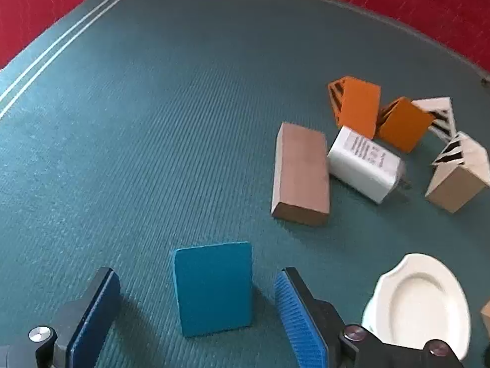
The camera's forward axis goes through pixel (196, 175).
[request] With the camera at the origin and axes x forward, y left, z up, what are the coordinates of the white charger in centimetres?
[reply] (15.0, -8.9, 1.4)
